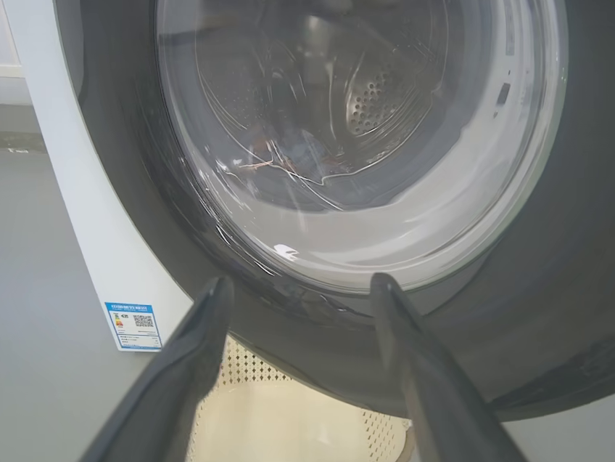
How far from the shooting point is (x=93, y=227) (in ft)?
1.40

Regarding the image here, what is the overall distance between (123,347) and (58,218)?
0.44 m

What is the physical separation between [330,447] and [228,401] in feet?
0.53

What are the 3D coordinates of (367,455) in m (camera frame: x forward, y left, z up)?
(0.485, -0.081, -0.305)

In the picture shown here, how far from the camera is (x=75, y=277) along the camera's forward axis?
27.19 inches

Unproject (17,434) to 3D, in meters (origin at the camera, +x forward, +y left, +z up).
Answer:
(0.465, 0.386, -0.270)

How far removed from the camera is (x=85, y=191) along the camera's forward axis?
1.298ft

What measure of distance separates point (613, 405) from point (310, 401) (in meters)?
0.50

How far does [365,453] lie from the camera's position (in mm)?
489

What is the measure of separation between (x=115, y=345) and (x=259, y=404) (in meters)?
0.26

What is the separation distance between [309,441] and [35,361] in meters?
0.44

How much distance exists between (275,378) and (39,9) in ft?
1.76

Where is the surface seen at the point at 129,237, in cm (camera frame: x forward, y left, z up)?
(43.5, 21.7, -0.9)

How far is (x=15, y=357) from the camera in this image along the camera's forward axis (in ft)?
1.82

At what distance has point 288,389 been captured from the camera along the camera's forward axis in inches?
22.08

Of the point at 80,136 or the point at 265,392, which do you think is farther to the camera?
the point at 265,392

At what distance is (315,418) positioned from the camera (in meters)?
0.53

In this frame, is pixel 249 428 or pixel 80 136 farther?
pixel 249 428

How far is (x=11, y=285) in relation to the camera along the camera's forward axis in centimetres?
66.7

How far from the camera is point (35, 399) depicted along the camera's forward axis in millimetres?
507
